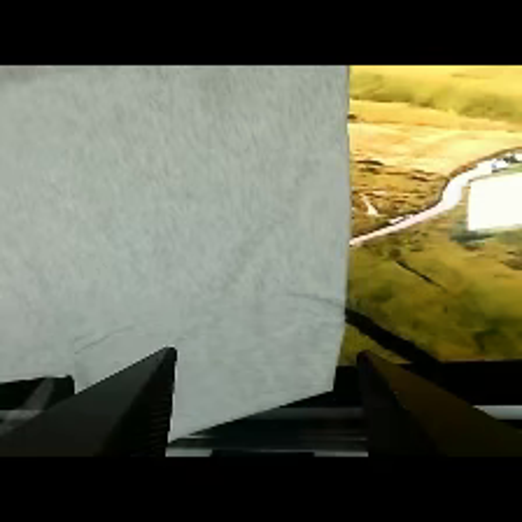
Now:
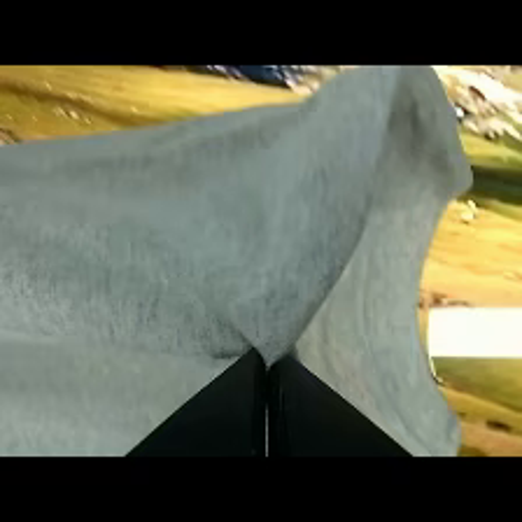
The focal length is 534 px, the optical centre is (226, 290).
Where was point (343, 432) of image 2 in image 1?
on the gripper
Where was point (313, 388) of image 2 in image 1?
on the gripper
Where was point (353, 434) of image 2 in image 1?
on the gripper
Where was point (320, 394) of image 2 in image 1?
on the gripper
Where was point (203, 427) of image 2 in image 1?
on the gripper
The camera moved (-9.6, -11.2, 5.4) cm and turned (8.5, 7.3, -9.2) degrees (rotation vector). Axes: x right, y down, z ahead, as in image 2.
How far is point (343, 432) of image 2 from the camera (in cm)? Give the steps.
In image 1: it moves with the camera, so can't triangulate
Depth ≈ 11.3 cm
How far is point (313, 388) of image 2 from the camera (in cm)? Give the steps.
In image 1: it moves with the camera, so can't triangulate
Depth ≈ 13.7 cm
